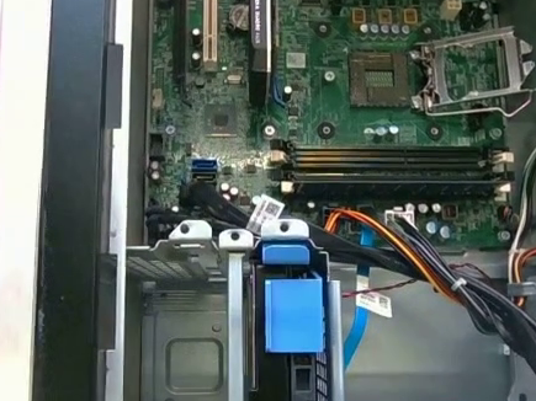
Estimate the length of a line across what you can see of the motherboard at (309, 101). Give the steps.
Physical span ~ 23.5 cm
Opposite edges: (149, 101), (498, 101)
Span in the image = 498 - 149 = 349 px
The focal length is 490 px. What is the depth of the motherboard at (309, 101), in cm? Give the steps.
Distance from the camera = focal length * physical span / span in the image = 490 * 23.5 / 349 = 33.0 cm
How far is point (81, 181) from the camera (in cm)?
16.1
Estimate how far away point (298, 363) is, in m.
0.179
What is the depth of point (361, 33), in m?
0.341
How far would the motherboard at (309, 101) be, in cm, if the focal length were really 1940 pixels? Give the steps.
Distance from the camera = focal length * physical span / span in the image = 1940 * 23.5 / 349 = 130.6 cm
